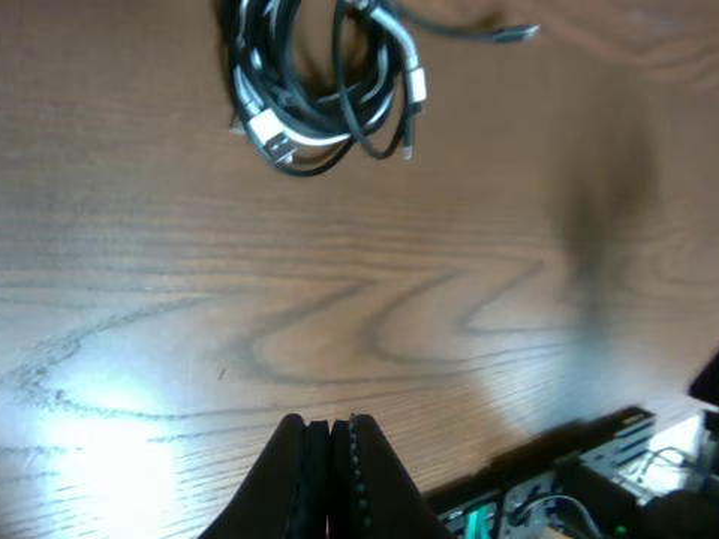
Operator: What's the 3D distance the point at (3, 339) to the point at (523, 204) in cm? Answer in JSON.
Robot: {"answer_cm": 37.8}
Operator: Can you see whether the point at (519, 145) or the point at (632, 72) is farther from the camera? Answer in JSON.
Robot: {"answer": "point at (632, 72)"}
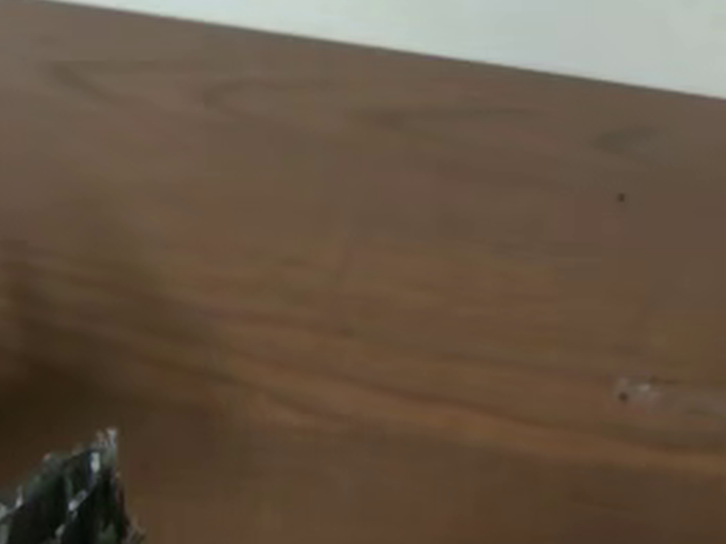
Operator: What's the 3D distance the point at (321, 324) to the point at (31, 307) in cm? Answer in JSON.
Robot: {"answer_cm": 11.3}
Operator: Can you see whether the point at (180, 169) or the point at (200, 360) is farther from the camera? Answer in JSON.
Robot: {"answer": "point at (180, 169)"}
